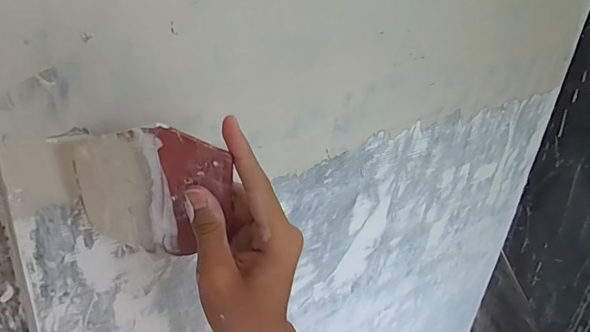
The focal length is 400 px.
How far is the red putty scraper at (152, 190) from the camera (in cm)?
25.6
